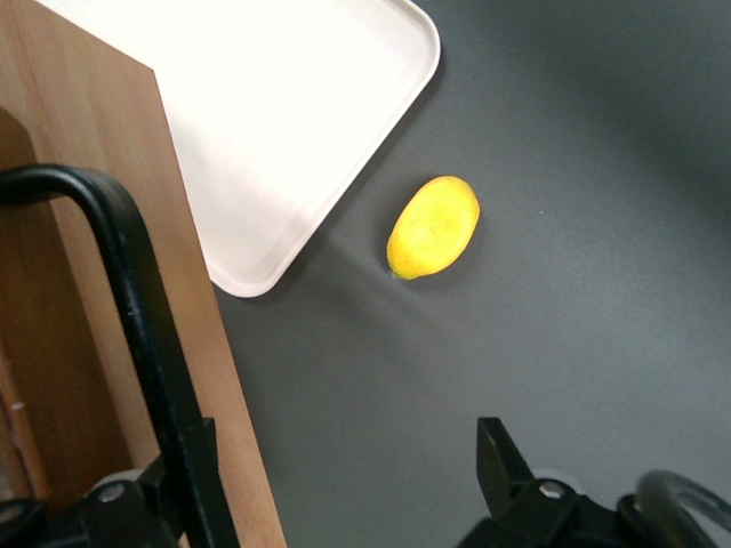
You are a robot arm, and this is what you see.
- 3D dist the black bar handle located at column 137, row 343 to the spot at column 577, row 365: 35 cm
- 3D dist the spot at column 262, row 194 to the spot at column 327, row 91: 10 cm
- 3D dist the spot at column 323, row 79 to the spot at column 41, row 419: 31 cm
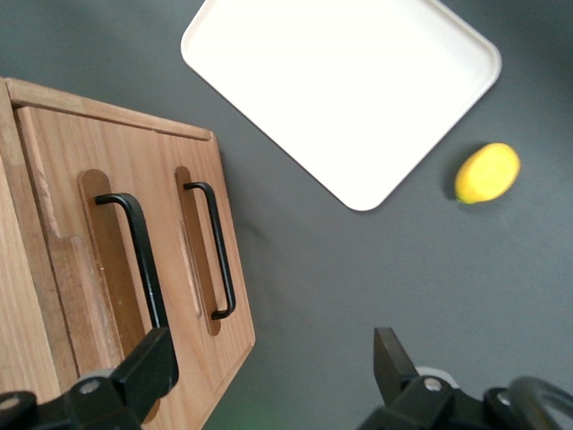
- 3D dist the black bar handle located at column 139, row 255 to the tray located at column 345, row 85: 36 cm
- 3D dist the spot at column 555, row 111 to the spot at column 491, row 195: 14 cm
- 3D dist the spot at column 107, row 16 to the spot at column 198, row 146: 29 cm
